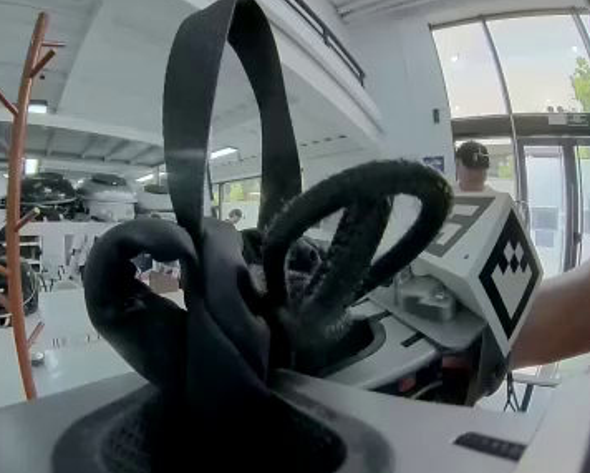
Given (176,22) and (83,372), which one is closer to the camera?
(83,372)

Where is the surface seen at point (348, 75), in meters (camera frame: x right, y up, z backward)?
(0.767, 2.002, -2.981)

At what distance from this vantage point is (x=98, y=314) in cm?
6.4

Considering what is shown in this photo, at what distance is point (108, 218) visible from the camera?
0.89m

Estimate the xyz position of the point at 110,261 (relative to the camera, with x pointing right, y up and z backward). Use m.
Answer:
(-0.059, -0.008, -0.066)

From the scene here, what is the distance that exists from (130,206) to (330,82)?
2625 mm

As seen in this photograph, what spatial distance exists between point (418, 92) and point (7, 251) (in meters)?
5.50

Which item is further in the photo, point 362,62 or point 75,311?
point 362,62

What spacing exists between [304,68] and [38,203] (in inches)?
95.65

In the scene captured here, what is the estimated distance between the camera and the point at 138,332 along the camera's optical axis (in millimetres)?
69

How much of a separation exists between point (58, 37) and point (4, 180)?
174.3 cm

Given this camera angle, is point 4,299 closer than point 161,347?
No

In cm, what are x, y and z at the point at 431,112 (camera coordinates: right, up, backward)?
(248.2, 213.1, -419.2)

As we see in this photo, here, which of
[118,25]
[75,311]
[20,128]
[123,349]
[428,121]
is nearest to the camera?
[123,349]

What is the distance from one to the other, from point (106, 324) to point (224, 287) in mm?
43

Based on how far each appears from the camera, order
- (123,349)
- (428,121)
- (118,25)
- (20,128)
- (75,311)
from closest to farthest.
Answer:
(123,349), (20,128), (75,311), (118,25), (428,121)

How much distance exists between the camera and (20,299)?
38.3cm

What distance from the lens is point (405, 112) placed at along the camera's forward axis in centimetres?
430.7

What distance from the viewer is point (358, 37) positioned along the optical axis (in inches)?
170.76

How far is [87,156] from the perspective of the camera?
129.6 centimetres

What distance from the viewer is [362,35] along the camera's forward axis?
4.32 m

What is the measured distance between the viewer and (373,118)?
404.9 centimetres

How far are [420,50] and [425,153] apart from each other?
6.449 feet
